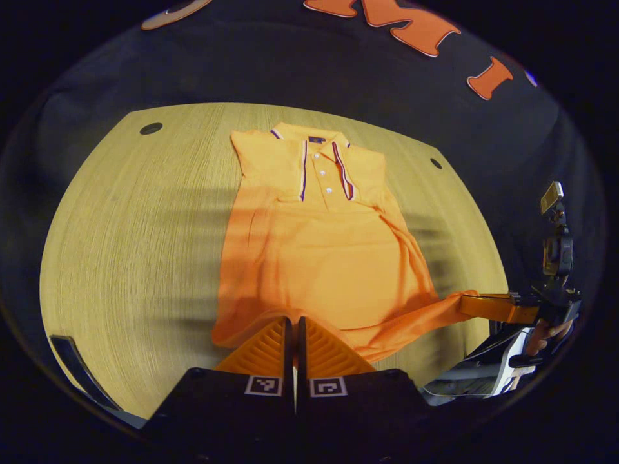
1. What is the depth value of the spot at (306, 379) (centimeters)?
It's 6.9 centimeters away.
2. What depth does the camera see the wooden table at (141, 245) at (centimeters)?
Estimated at 20.6 centimeters.
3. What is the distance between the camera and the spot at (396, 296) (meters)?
Approximately 0.275 meters.
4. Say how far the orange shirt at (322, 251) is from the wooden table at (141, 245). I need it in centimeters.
Straight line: 25.1 centimeters.
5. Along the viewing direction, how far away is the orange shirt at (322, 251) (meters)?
0.281 meters.
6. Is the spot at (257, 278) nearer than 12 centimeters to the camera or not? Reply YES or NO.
NO
